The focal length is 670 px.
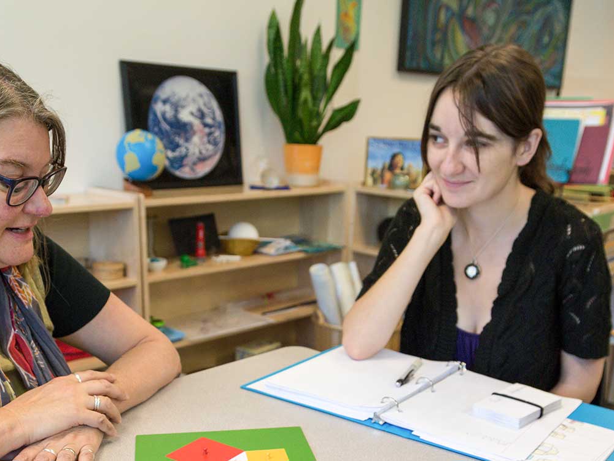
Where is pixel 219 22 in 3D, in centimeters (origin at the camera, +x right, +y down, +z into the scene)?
(-38, -91, 295)

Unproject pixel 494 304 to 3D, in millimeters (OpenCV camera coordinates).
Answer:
(456, 180, 1612)

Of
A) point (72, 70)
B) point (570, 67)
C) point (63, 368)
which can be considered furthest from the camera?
point (570, 67)

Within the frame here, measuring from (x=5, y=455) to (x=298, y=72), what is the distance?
2277 mm

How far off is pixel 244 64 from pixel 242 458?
234 centimetres

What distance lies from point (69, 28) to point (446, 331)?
5.88 ft

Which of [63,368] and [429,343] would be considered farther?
[429,343]

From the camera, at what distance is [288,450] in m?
1.06

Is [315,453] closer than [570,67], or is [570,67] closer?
[315,453]

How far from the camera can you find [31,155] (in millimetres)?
1151

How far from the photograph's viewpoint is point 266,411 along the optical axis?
47.4 inches

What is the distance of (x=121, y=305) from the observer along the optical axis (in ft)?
5.02

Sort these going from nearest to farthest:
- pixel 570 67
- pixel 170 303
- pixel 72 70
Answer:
pixel 72 70, pixel 170 303, pixel 570 67

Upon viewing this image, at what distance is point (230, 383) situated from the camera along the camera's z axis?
134cm

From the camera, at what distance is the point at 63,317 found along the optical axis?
1.44 m

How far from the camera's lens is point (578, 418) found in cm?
119

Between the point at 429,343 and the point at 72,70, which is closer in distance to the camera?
the point at 429,343

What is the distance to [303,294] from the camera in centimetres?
337

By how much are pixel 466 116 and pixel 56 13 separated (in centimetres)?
165

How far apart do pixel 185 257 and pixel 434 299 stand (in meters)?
1.34

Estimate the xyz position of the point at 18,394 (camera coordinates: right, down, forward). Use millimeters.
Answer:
(-545, 309, 1272)

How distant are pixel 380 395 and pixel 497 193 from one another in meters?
0.67

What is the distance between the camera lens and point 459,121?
5.19 ft
